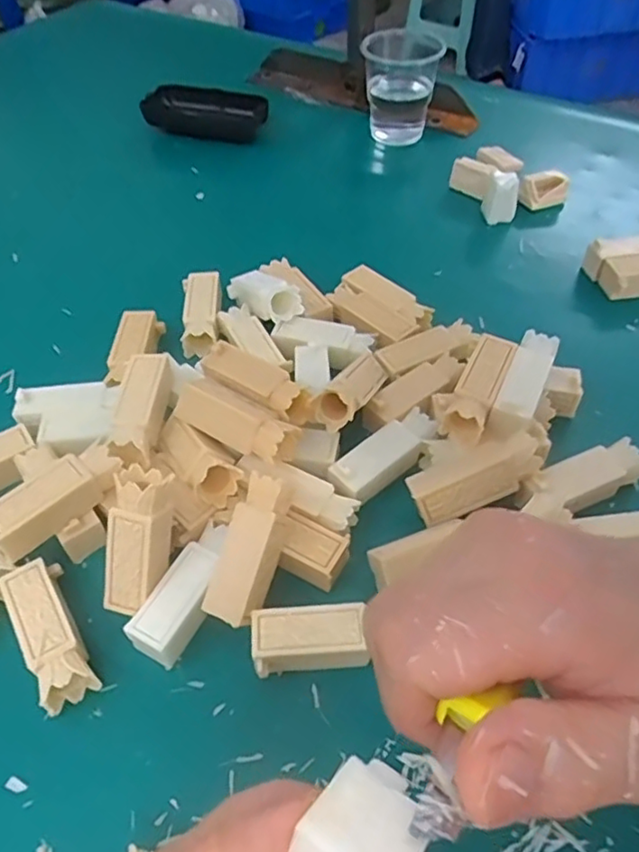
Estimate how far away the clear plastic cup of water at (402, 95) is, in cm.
53.9
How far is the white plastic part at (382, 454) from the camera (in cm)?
31.4
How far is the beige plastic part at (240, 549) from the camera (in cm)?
26.9
